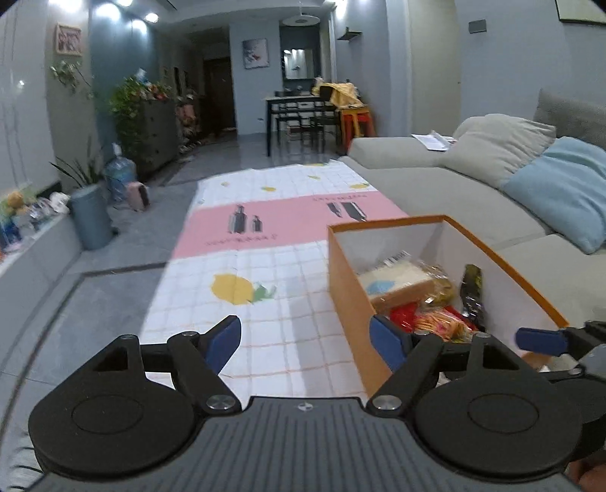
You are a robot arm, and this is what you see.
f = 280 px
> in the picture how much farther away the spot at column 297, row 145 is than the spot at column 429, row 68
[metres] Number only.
1.63
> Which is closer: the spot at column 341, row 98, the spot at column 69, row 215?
spot at column 69, row 215
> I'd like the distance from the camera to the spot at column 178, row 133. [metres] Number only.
3.60
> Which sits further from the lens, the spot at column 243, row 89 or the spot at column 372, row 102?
spot at column 243, row 89
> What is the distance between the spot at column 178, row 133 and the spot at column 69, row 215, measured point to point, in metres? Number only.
2.74
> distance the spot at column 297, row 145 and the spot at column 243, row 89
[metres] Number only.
1.79
